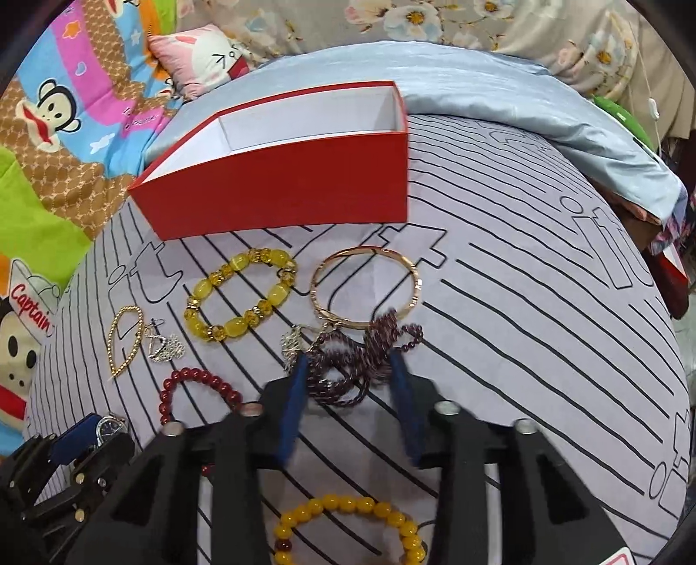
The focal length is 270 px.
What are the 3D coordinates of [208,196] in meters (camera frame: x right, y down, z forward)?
(-0.102, -0.070, 0.167)

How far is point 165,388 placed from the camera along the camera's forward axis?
0.409 feet

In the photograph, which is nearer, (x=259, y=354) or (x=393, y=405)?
(x=393, y=405)

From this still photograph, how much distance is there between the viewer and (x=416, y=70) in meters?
0.407

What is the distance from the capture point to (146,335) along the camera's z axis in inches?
5.95

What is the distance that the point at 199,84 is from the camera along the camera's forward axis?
586 millimetres

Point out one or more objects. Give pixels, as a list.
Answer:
- gold bangle (366, 287)
- tangled dark purple bead strand (361, 361)

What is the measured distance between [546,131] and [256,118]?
1.349 ft

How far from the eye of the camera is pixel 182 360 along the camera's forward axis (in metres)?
0.139

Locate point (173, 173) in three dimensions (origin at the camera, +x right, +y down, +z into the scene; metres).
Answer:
(-0.124, -0.084, 0.148)

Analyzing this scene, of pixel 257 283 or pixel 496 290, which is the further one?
pixel 257 283

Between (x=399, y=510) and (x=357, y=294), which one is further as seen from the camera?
(x=357, y=294)

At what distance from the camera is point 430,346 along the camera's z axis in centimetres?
12.7

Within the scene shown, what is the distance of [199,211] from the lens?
0.179m

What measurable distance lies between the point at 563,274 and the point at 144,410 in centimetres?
28.2

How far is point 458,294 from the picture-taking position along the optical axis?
14.1 centimetres

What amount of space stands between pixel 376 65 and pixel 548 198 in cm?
54.0

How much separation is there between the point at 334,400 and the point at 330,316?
0.045m
